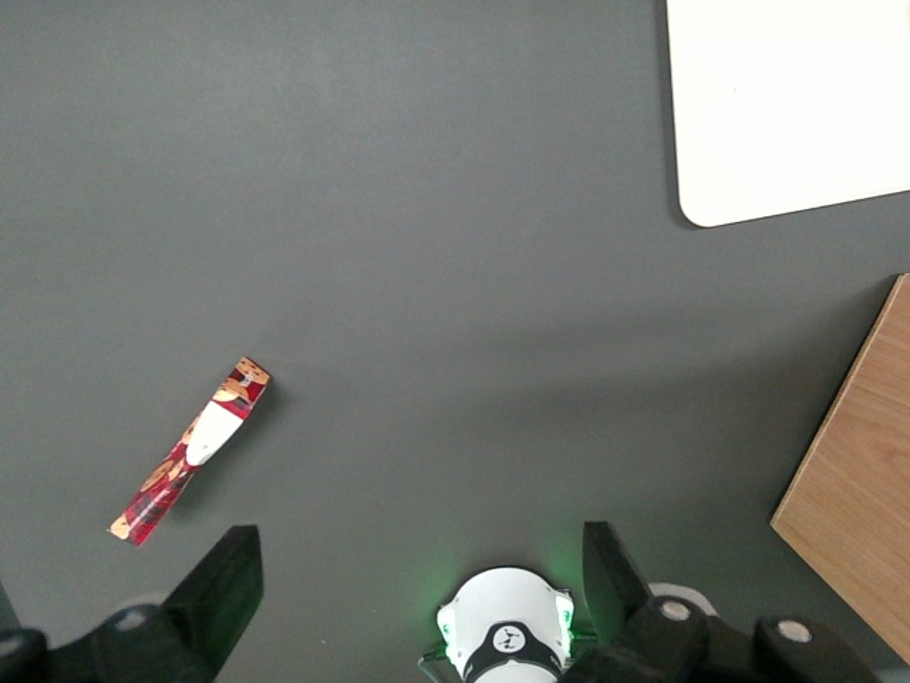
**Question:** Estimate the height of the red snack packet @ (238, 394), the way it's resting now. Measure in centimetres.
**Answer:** 9.5 centimeters

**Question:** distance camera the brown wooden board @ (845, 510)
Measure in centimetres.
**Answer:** 62.6 centimeters

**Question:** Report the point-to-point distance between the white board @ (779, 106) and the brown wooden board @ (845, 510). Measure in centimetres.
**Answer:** 45.5 centimeters

